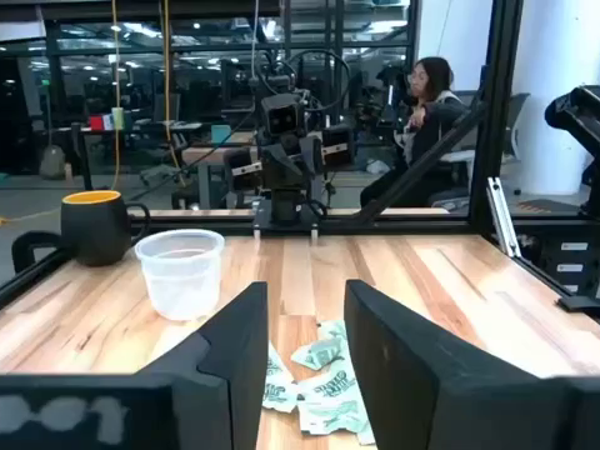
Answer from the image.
Between the point at (94,255) and the point at (36,38), which is at greater depth?
Comparing how far the point at (94,255) and the point at (36,38) are from the camera, the farther is the point at (36,38).
how far away is the point at (226,238) from the camera in this shot
Measure in cm.
By my estimate, the point at (226,238) is 76 centimetres from the camera.
Which of the point at (190,150) or the point at (186,414) is the shorter distance from the camera?
Comparing the point at (190,150) and the point at (186,414), the smaller distance from the camera belongs to the point at (186,414).
Compute the depth of the point at (470,33) in camera coordinates. Measure in cm.
Seen from the camera, the point at (470,33) lies at a depth of 400 centimetres.
